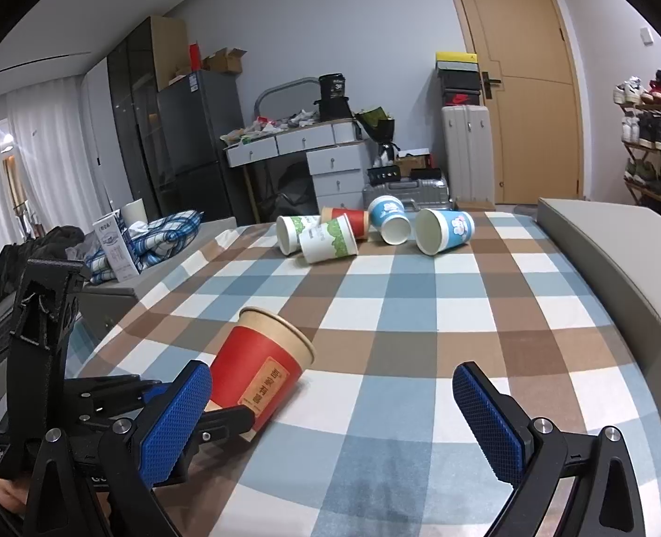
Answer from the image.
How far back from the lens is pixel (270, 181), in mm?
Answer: Around 2323 mm.
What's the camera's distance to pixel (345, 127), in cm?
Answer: Around 167.1 cm.
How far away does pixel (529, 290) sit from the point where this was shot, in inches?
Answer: Around 11.6 in.
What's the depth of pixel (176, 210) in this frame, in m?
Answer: Around 2.315 m.
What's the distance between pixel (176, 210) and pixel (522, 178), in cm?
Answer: Around 290.1 cm.
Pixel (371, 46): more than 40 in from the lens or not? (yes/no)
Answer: Yes.
